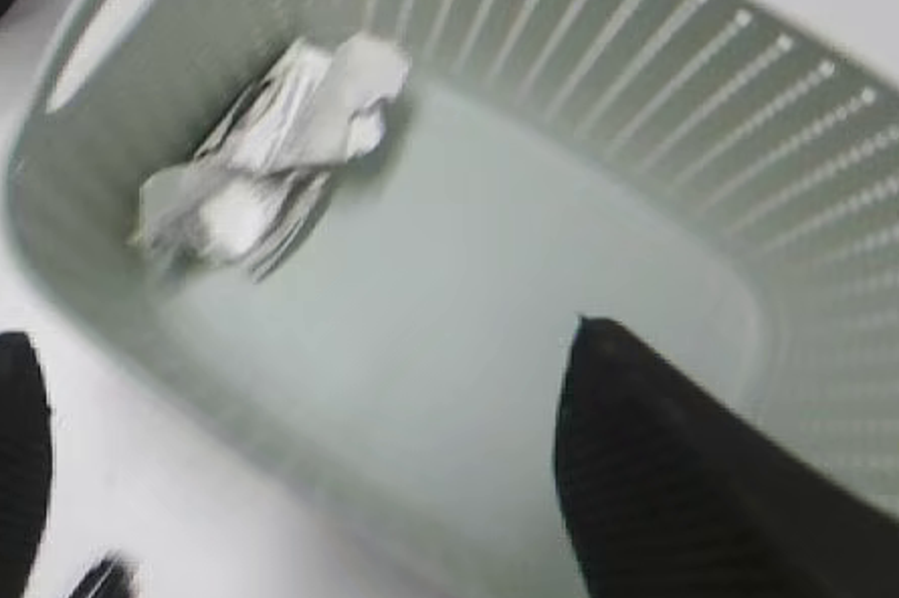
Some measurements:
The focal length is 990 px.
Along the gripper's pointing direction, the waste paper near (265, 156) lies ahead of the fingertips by 15.2 centimetres.
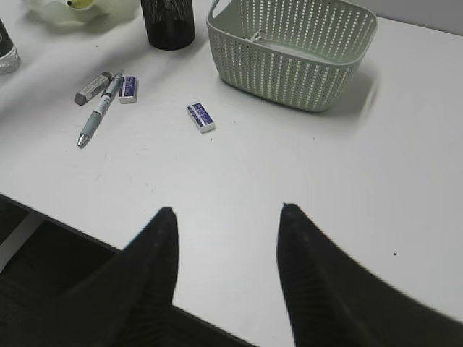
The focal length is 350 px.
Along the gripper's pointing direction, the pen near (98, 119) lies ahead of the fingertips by 33.8 centimetres.
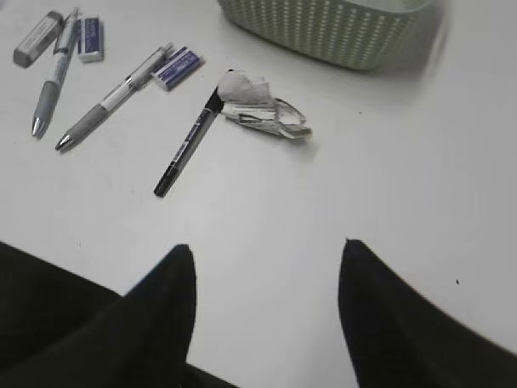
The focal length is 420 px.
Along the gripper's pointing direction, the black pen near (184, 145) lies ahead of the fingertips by 23.7 centimetres.
